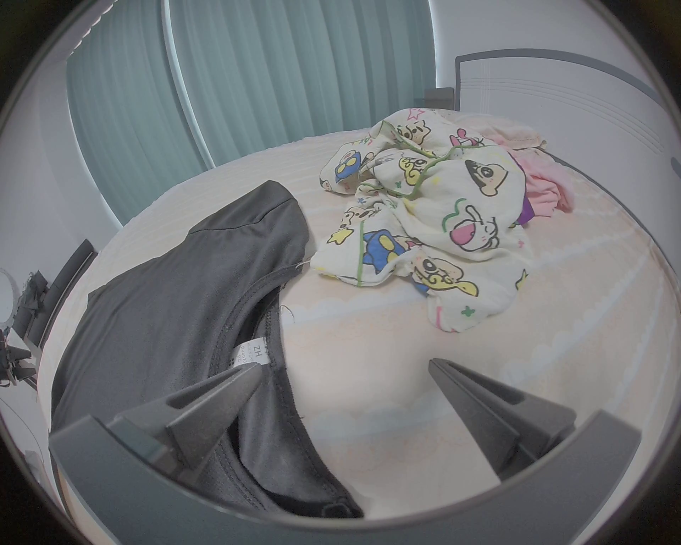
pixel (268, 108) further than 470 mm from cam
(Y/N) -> Y.
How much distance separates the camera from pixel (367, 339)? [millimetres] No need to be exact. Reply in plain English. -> It's 114 mm away.
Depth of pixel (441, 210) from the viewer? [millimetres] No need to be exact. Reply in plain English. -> Pixel (441, 210) sits about 134 mm away.
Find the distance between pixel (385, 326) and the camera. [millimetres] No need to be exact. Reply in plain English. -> Around 118 mm.
